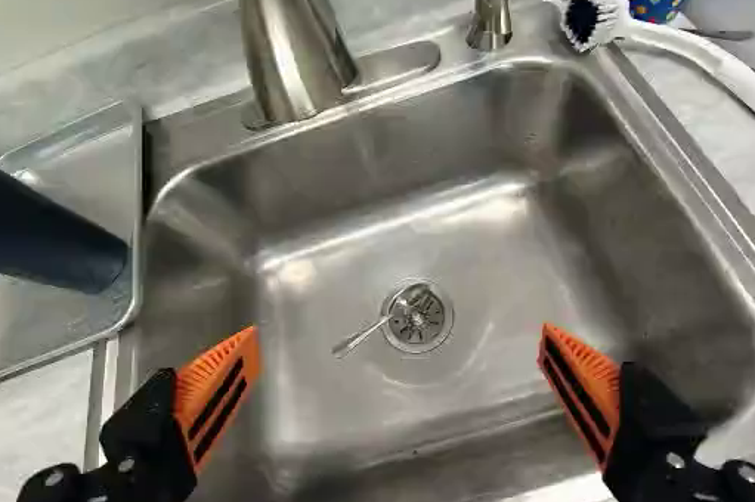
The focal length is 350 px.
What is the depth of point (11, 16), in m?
0.376
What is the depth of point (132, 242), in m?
0.387
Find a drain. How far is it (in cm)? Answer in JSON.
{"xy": [417, 327], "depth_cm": 53.1}
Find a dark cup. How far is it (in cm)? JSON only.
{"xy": [30, 245], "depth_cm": 30.2}
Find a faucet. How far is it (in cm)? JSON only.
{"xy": [305, 71], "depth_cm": 19.0}
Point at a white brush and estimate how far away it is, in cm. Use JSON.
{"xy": [594, 15], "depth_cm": 36.2}
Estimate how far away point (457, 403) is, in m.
0.473
